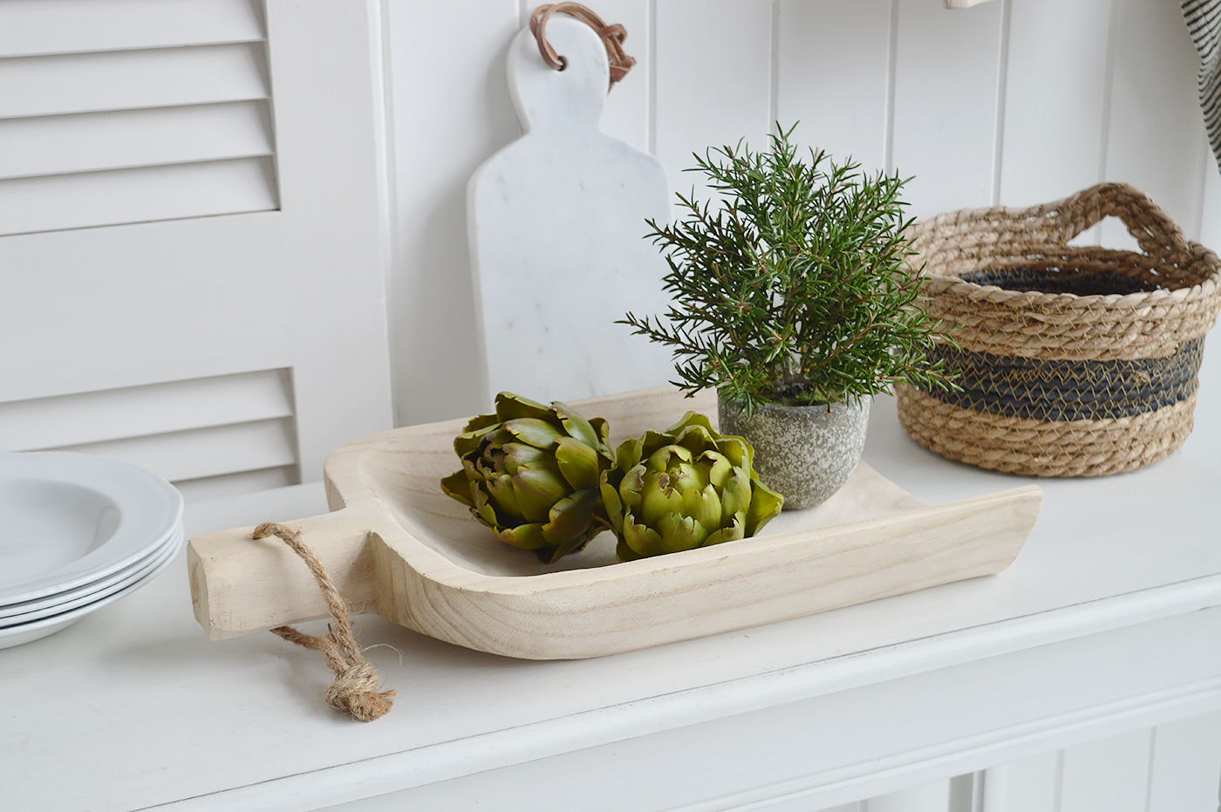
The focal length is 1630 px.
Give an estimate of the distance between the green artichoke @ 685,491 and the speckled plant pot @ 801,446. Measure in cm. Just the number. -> 11.4
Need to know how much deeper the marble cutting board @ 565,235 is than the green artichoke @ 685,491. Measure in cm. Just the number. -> 28.3
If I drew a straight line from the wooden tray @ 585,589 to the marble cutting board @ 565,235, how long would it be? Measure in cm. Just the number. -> 38.7
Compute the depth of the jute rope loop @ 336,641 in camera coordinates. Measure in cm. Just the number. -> 85.2
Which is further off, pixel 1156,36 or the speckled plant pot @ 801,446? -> pixel 1156,36
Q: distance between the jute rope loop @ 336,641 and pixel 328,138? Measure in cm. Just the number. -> 37.9
